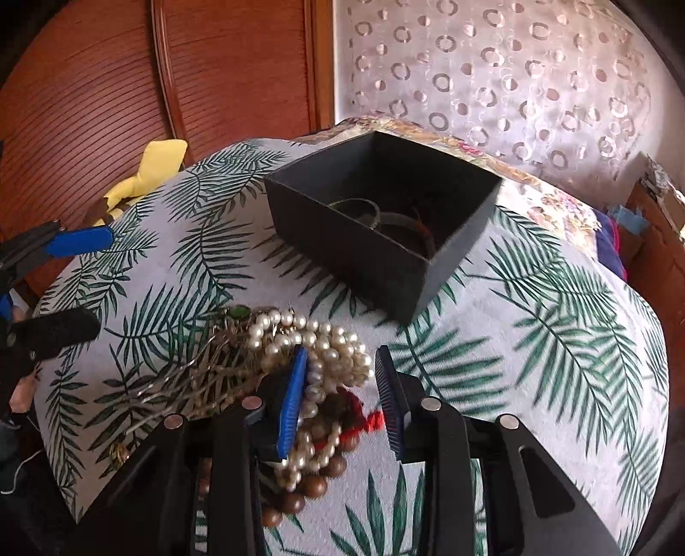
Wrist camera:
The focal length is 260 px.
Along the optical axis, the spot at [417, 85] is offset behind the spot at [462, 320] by 130.7 cm.
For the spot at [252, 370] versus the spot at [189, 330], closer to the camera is the spot at [252, 370].
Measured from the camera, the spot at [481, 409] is 11.9 cm away.
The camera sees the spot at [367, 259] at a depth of 13.8 cm.
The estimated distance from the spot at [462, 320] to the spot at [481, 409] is 5.8 cm.
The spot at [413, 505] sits 9.1 cm from the camera.
